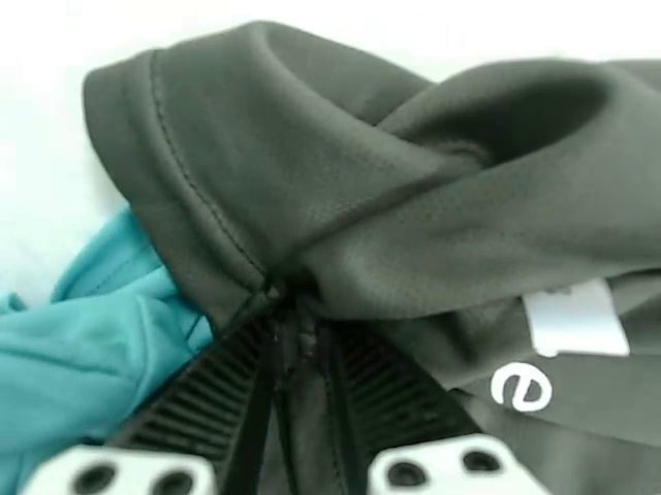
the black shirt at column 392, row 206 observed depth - 110 mm.
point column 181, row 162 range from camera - 123 mm.
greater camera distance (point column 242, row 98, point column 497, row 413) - Point column 497, row 413.
